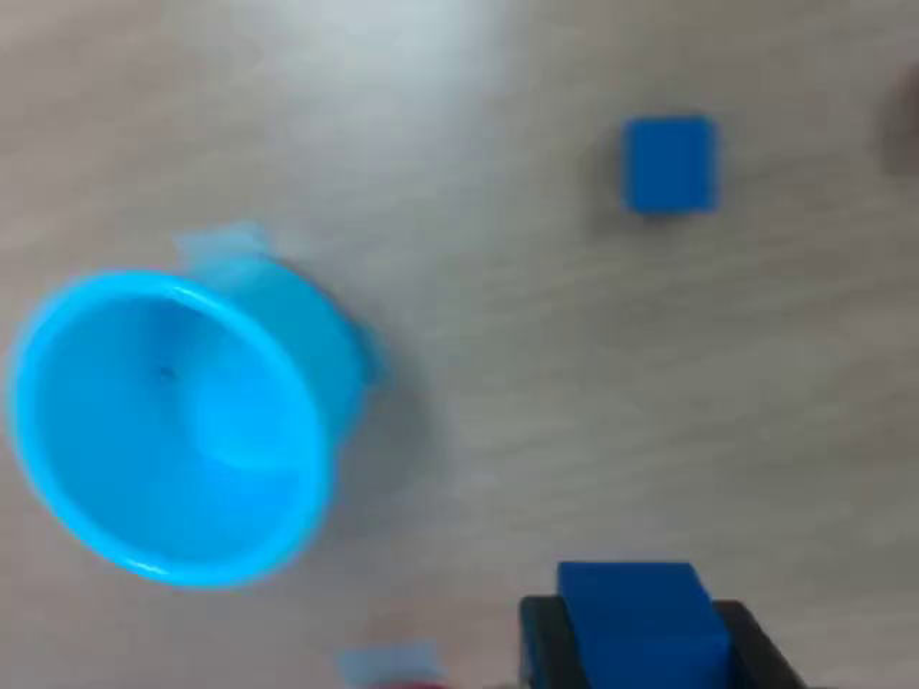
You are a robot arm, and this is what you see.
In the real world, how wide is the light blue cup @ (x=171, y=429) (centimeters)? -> Around 10.2 centimeters.
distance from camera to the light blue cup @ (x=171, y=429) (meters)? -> Around 0.335 meters.
